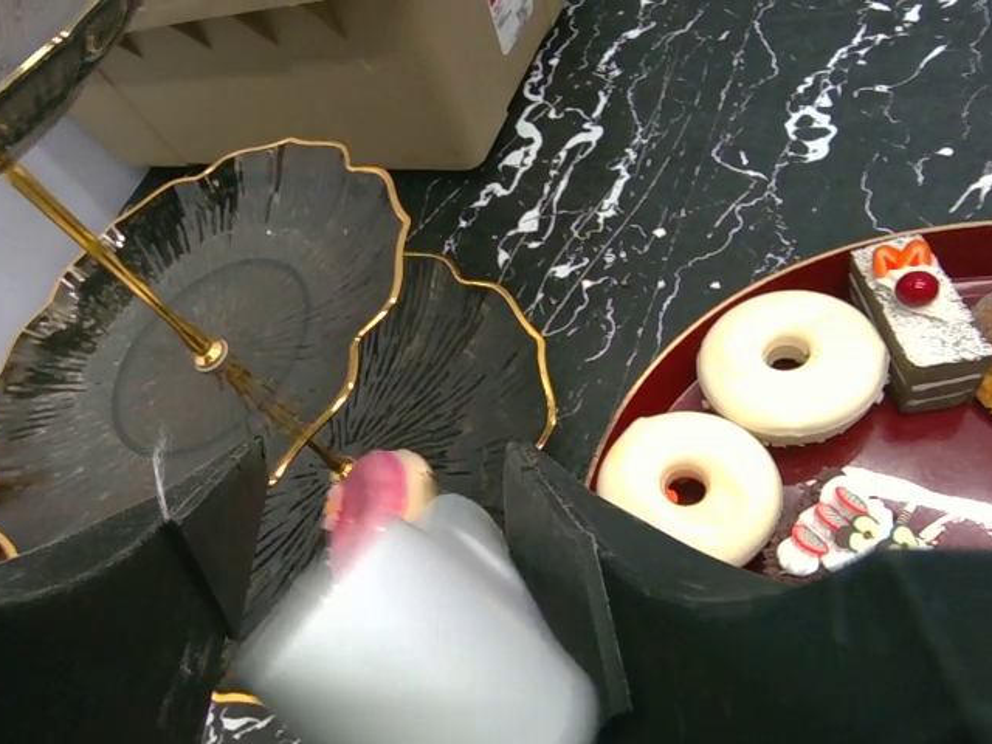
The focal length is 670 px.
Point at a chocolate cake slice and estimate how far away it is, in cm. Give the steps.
Location: (909, 301)
Edges: (889, 242), (957, 405)
Size in pixels = √((957 - 889)² + (405 - 242)²) = 177 px
Real size ≈ 6.8 cm
Distance = focal length · real size / size in pixels = 670 · 6.8 / 177 = 25.7 cm
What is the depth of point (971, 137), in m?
0.326
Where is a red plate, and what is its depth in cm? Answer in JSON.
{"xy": [949, 450], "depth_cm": 25.7}
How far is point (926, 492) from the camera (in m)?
0.253
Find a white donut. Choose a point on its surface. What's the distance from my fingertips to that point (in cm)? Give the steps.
Where the fingertips would meet: pixel (379, 458), depth ≈ 14.9 cm
White donut: pixel (676, 445), depth ≈ 27.3 cm
Ahead = object depth - fingertip depth = 27.3 - 14.9 = 12.4 cm
Right of the fingertips ≈ 11.4 cm
Down from the fingertips ≈ 0.9 cm
Straight-line distance = √(ahead² + right² + down²) = √(12.4² + 11.4² + 0.9²) = 16.9 cm
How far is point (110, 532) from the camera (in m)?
0.092
